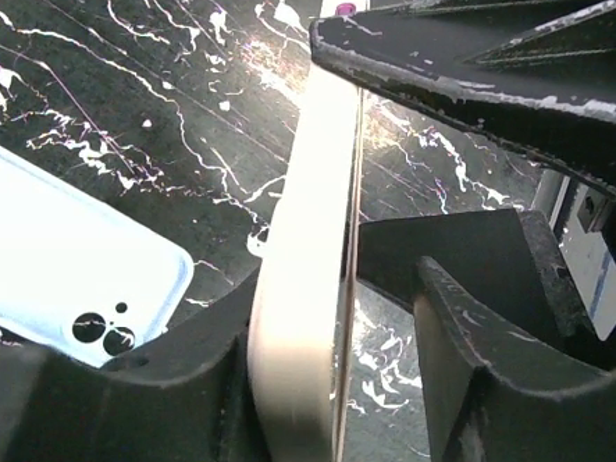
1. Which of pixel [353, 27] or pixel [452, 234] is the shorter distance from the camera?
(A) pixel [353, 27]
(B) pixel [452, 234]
(A) pixel [353, 27]
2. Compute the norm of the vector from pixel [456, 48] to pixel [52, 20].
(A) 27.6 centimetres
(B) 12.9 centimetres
(A) 27.6 centimetres
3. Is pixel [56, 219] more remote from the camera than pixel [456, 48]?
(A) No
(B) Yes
(B) Yes
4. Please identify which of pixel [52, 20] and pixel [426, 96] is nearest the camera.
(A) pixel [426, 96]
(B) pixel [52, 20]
(A) pixel [426, 96]
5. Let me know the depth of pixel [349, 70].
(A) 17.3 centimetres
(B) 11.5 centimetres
(B) 11.5 centimetres
